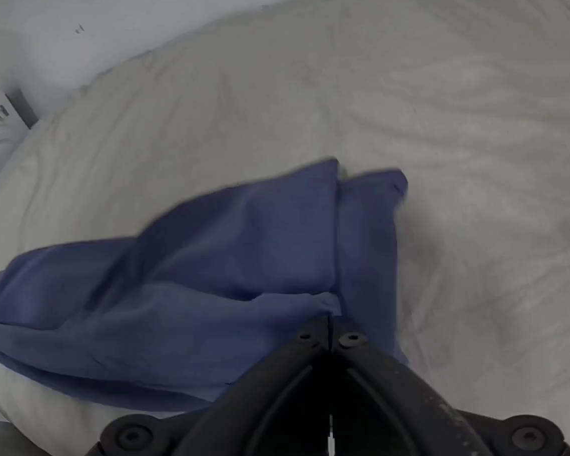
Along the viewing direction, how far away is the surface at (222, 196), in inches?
9.0 inches.
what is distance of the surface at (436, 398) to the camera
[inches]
Close to 2.2 inches.
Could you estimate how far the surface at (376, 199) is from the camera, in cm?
Close to 17.6 centimeters.
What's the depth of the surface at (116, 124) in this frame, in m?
It's 0.456 meters away.
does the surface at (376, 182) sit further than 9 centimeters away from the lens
Yes
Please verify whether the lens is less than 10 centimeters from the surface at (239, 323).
No
